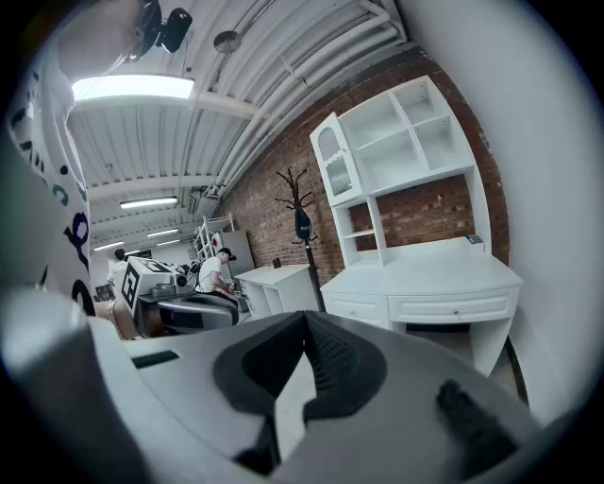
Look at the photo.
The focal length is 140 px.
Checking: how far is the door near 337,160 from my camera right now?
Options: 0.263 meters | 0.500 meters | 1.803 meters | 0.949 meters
0.949 meters

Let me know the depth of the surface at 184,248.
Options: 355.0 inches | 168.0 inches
168.0 inches

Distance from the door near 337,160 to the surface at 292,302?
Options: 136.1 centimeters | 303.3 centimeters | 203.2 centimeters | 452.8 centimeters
136.1 centimeters

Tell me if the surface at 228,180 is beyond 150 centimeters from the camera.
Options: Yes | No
Yes

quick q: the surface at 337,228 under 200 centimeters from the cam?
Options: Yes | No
Yes

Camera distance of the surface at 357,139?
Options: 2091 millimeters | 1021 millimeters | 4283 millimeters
1021 millimeters

